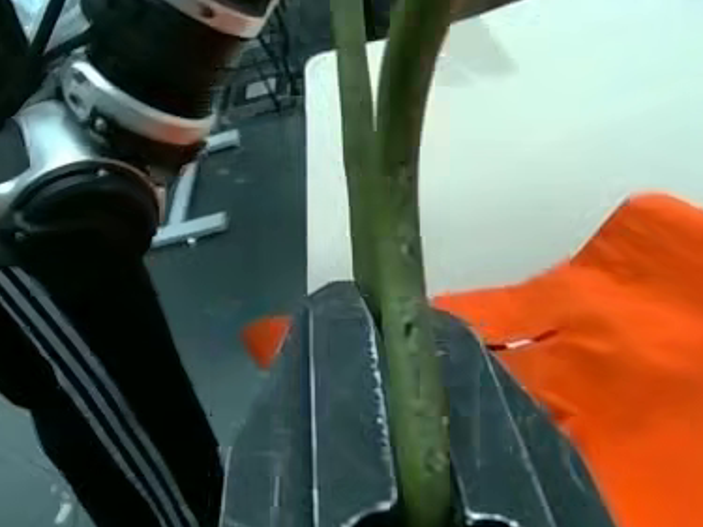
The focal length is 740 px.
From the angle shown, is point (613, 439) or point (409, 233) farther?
point (613, 439)

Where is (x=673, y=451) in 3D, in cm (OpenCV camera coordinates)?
(11.5, 6.7, 26.9)

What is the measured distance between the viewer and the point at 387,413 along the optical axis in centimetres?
6.6

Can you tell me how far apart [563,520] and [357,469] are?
1.7cm

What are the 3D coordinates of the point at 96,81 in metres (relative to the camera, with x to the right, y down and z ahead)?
(-0.101, -0.072, 0.289)

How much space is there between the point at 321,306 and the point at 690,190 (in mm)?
367

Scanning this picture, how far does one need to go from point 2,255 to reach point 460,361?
27.7 centimetres

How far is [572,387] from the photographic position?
0.300 meters

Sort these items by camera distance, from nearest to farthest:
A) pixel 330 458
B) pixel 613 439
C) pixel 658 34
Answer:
pixel 330 458 → pixel 613 439 → pixel 658 34

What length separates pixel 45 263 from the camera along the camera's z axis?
310 millimetres

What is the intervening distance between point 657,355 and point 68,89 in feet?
0.851

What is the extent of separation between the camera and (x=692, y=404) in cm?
28.0

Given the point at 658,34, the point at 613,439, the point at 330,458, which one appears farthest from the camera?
the point at 658,34

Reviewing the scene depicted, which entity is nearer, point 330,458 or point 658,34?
point 330,458

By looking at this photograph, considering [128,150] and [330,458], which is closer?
[330,458]

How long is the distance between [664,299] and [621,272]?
28mm

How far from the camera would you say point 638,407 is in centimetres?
28.6

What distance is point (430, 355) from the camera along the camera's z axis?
2.70 inches

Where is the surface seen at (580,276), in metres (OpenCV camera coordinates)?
(0.108, 0.006, 0.355)

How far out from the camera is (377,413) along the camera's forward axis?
65 mm

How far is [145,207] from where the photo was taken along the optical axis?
317 millimetres

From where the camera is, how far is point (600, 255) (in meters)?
0.358
